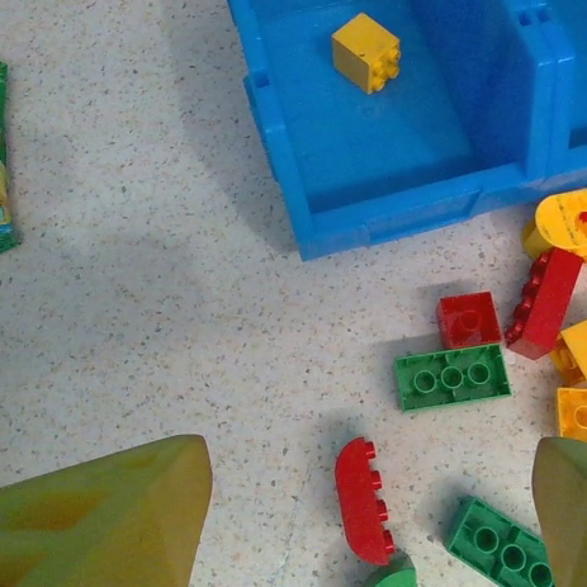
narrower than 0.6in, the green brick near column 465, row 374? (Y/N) N
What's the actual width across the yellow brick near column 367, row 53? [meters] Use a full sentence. For the yellow brick near column 367, row 53, the width is 0.054m.
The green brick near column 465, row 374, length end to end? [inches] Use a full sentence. The length of the green brick near column 465, row 374 is about 2.5in.
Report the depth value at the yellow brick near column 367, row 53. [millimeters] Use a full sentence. The yellow brick near column 367, row 53 appears at a camera distance of 350mm.
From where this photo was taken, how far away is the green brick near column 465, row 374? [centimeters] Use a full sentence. The camera is separated from the green brick near column 465, row 374 by 29.1cm.
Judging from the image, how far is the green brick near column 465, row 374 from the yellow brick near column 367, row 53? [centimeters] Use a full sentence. The green brick near column 465, row 374 and the yellow brick near column 367, row 53 sit about 23.2cm from each other.
